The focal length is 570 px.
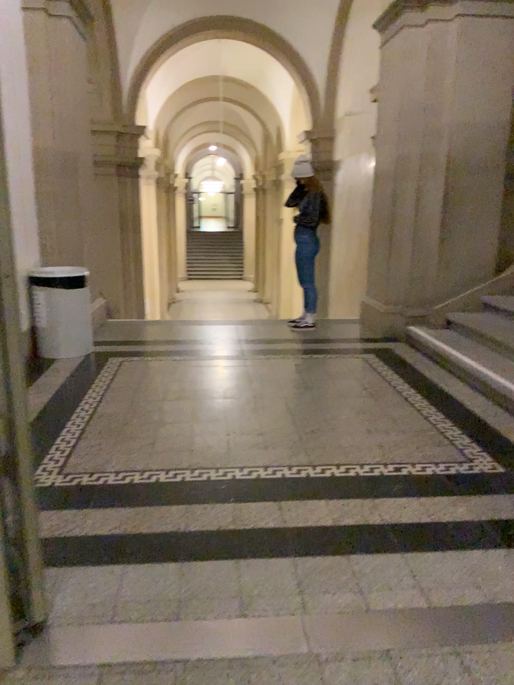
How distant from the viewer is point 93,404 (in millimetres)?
3598

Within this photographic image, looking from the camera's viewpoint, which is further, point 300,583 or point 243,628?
point 300,583

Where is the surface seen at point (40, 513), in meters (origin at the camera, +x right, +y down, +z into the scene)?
(-0.87, 0.72, 2.28)

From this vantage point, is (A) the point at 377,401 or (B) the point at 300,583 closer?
(B) the point at 300,583

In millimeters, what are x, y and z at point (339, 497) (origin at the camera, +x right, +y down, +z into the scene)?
(367, 711, 2469)

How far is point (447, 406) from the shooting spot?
11.8 ft

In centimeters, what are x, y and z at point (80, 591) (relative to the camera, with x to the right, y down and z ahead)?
(-58, 84, 185)

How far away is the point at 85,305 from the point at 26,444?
126 inches

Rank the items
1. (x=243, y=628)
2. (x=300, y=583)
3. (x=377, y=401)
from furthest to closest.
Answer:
1. (x=377, y=401)
2. (x=300, y=583)
3. (x=243, y=628)

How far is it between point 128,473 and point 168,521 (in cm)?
48

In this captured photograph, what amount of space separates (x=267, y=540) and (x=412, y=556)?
0.53 meters

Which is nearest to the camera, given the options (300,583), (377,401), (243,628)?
(243,628)

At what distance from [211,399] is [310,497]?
4.54 feet

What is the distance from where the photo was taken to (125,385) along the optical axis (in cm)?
398

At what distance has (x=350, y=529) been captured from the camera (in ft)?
7.29

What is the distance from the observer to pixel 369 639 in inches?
65.4

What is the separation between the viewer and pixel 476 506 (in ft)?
7.84

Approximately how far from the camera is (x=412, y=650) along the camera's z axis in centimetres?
162

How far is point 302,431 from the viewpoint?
320cm

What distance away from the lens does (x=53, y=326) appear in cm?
468

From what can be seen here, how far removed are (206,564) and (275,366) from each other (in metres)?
2.57

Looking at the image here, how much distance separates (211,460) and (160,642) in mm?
1207
